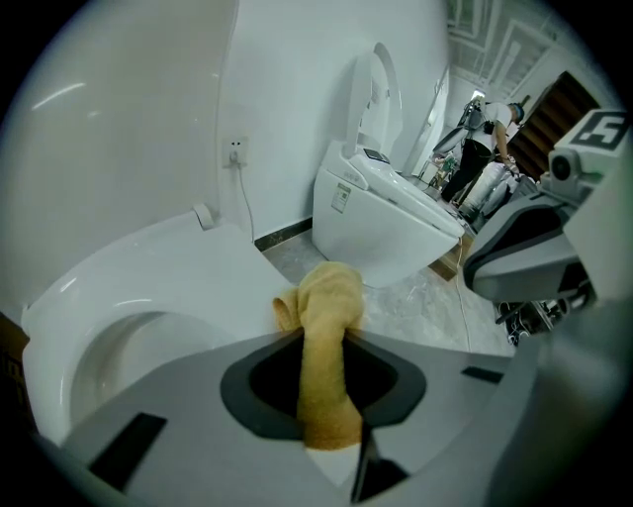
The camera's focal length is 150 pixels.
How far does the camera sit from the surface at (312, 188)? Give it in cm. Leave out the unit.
70.6
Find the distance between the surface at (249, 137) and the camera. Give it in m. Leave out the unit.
0.342
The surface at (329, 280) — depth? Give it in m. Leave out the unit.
0.111
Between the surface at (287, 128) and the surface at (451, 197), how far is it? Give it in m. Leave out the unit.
1.961
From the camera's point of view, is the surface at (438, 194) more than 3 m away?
no
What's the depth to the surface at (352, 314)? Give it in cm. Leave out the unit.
9.9
